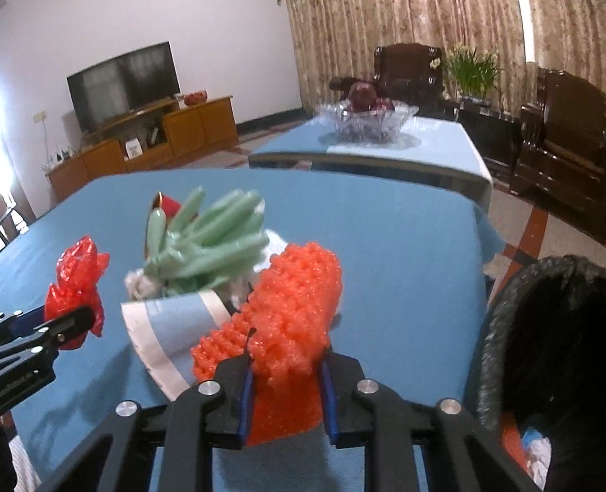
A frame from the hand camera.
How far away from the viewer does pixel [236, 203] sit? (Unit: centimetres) 23.8
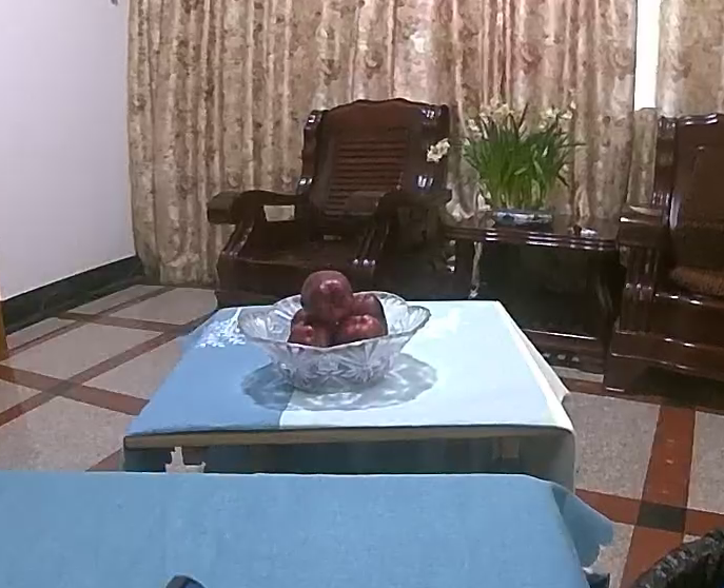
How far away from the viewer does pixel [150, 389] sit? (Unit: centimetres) 230.6
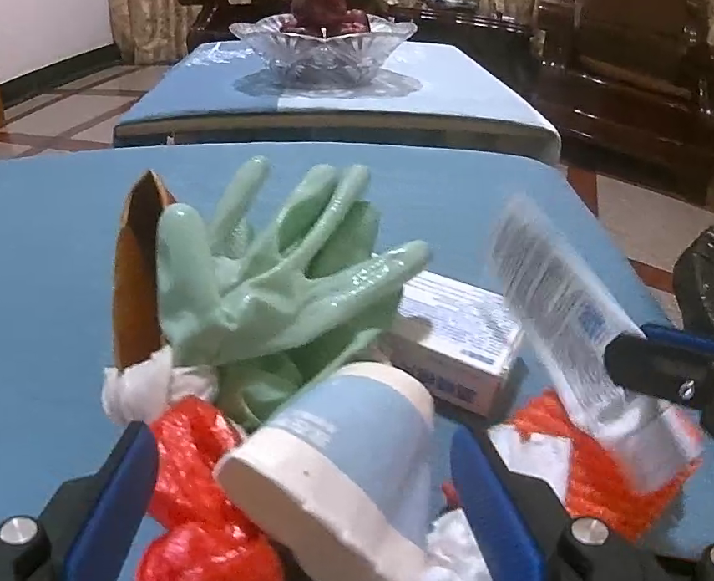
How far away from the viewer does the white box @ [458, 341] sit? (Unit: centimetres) 23.0
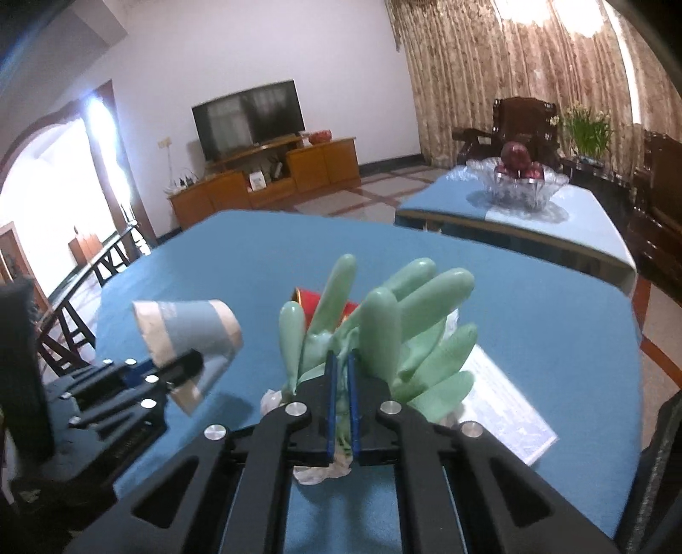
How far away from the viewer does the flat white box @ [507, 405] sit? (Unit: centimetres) 14.5
